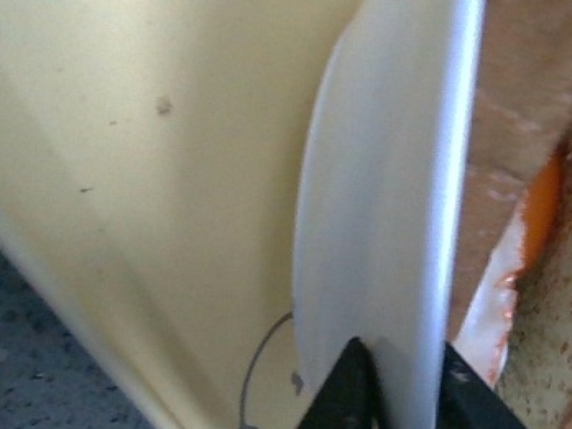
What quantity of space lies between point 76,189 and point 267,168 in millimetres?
50

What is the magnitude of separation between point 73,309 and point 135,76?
0.139 feet

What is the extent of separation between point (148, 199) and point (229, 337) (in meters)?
0.043

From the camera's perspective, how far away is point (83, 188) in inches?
4.44

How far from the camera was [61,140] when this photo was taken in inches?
4.23

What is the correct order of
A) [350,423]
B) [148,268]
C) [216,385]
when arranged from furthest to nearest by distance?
[216,385] > [148,268] > [350,423]

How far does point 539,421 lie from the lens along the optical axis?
13.2 cm

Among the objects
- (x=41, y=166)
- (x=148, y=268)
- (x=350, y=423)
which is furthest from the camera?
(x=148, y=268)

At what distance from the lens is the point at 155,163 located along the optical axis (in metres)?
0.126

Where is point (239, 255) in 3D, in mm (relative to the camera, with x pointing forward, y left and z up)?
(150, 10, -9)

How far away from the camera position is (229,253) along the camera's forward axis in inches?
5.79

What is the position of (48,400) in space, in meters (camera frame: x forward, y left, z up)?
(0.121, 0.043, -0.034)

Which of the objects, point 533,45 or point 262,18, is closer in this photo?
point 533,45

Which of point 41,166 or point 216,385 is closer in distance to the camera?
point 41,166

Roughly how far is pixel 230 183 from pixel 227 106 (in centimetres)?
1.7

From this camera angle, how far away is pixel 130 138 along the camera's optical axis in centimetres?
12.0

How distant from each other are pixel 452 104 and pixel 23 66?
0.209 feet

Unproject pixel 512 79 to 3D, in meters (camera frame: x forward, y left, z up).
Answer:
(0.079, -0.028, 0.016)

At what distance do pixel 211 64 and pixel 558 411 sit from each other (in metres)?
0.098

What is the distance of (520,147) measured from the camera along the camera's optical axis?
3.35 inches

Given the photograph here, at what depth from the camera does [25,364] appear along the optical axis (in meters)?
0.116

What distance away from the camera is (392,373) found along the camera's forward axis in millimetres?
83
